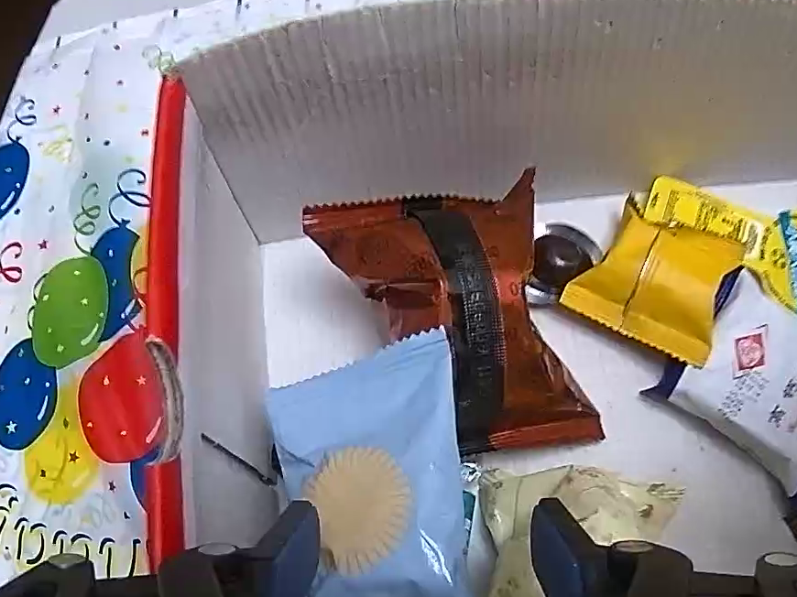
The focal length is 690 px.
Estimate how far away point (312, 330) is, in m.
0.26
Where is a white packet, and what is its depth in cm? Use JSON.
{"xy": [764, 397], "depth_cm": 22.7}
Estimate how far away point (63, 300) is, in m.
0.27
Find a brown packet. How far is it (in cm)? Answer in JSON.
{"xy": [462, 330], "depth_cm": 20.4}
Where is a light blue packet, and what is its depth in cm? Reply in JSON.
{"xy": [374, 502], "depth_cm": 18.0}
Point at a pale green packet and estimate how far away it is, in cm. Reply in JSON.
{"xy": [614, 506], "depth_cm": 19.6}
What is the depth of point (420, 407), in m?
0.19
